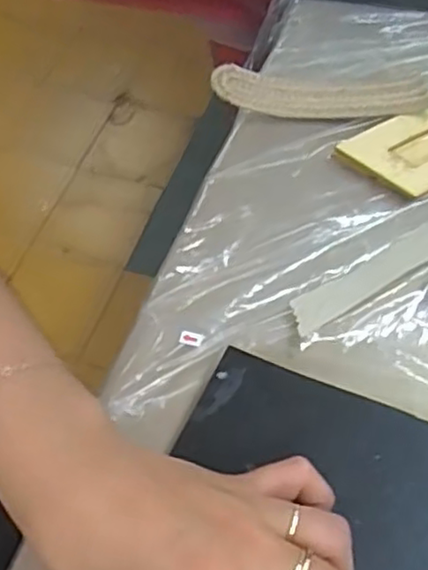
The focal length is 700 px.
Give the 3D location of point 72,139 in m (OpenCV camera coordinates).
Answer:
(-0.356, -0.368, 1.781)

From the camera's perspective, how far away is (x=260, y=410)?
13.16 inches

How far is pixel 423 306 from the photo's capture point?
37.1cm

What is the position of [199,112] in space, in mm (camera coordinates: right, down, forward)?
(-30, -377, 1519)

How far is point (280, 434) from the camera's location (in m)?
0.327

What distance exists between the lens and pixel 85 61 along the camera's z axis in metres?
1.680

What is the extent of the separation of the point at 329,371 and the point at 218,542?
13.3cm

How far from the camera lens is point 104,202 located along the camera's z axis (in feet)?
4.614

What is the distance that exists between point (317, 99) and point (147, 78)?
1.181 m

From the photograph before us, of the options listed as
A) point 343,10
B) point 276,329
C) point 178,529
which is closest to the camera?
point 178,529

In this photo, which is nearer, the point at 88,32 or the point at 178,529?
the point at 178,529

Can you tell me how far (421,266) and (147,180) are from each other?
1.099m

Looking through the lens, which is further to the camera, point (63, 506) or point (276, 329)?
point (276, 329)

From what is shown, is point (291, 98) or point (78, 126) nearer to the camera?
point (291, 98)

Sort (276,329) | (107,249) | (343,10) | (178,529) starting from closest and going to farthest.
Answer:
1. (178,529)
2. (276,329)
3. (343,10)
4. (107,249)

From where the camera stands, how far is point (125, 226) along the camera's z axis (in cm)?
138.5

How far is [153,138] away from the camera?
1539 millimetres

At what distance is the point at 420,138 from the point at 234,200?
124mm

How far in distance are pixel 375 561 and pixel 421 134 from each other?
10.34 inches

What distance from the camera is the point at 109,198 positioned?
1.405 m

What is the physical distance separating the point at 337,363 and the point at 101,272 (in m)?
1.049

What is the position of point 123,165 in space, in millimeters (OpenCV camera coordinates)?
(-191, -252, 1477)

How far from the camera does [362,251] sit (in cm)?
39.7
